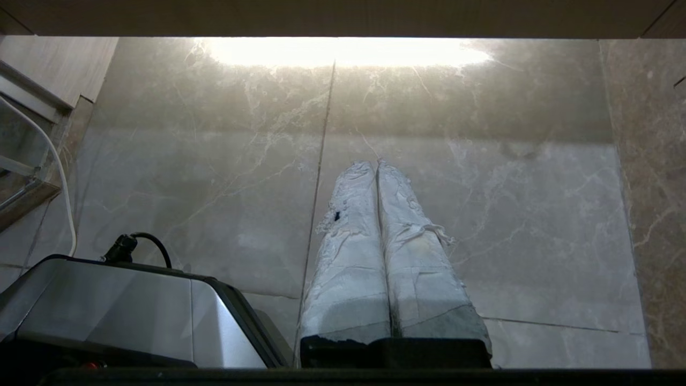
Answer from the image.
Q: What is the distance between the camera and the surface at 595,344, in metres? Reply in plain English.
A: Somewhere near 0.55 m.
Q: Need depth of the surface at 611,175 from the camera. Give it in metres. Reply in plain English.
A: 0.64 m, roughly.
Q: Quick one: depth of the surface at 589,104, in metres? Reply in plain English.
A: Close to 0.69 m.
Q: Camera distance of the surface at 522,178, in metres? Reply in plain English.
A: Somewhere near 0.65 m.
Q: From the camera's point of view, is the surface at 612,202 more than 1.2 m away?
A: No
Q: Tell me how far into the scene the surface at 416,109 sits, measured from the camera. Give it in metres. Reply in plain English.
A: It's roughly 0.73 m from the lens.
